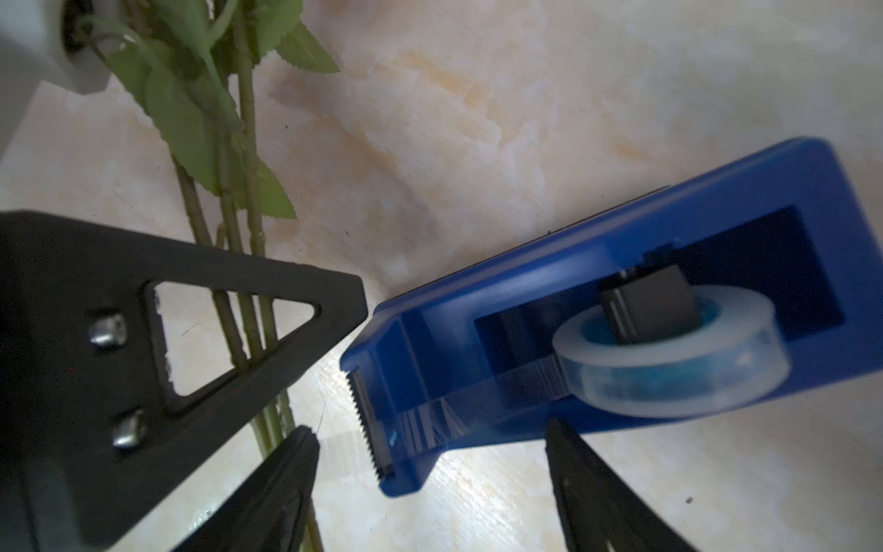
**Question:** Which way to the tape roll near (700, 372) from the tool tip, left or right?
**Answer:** With respect to the fingers, the tape roll near (700, 372) is located on the right.

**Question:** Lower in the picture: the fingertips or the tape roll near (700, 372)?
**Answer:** In the picture, the fingertips appear lower than the tape roll near (700, 372).

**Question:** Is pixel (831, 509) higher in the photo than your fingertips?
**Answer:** No.

